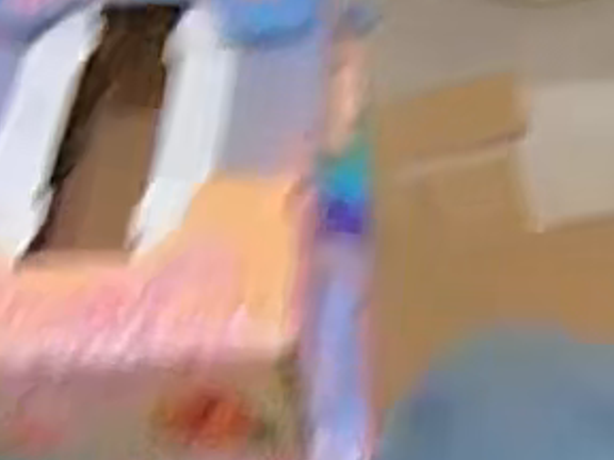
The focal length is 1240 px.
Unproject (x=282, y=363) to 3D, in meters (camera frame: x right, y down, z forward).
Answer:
(-0.013, 0.070, 0.650)

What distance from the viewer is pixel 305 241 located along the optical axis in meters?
0.742

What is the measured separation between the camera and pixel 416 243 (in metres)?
0.991

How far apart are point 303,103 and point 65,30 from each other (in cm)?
17.5

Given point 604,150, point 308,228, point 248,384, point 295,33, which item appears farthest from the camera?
point 604,150

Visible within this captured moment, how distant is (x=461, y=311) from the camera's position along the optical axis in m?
1.019

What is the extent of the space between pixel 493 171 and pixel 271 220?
31.0 cm

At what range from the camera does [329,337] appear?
705 millimetres

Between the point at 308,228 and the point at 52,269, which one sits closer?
the point at 52,269

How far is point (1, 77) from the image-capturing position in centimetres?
90.1

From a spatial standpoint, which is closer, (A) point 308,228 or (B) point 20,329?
(B) point 20,329

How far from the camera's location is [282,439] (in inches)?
26.74

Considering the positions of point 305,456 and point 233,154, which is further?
point 233,154

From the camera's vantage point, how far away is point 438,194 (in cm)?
98.5

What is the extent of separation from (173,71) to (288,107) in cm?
9.1

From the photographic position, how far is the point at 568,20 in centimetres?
118.3

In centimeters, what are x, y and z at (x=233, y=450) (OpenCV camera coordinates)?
(-4.0, 12.1, 68.2)

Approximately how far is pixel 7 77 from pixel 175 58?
0.137 metres

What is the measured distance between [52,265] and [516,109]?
0.440m

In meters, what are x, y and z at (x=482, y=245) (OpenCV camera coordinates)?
(0.143, 0.013, 1.002)

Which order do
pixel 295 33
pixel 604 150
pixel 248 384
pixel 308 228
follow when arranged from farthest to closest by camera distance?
pixel 604 150 > pixel 295 33 > pixel 308 228 > pixel 248 384

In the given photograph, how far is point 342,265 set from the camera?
2.524 feet
